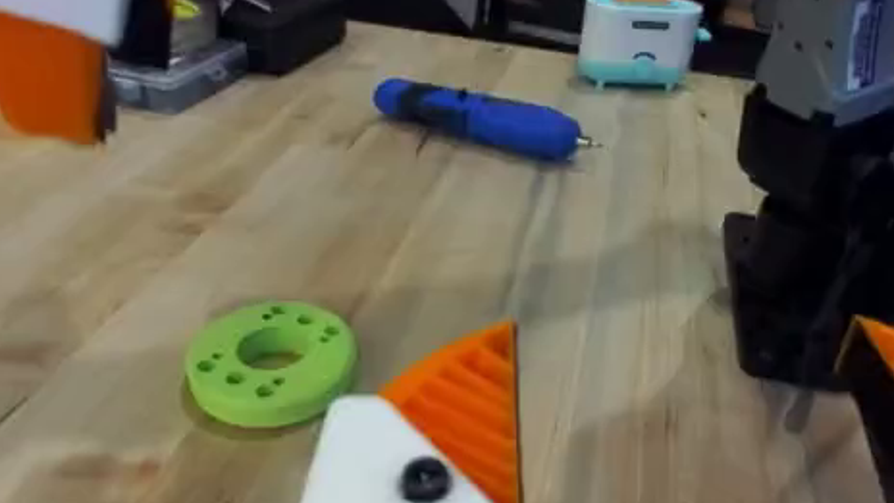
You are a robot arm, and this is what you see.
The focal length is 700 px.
Not the length, the width: how wide is the bright-green disc (millimetres)?
85mm
Camera-to-bright-green disc range (millimetres)?
404mm
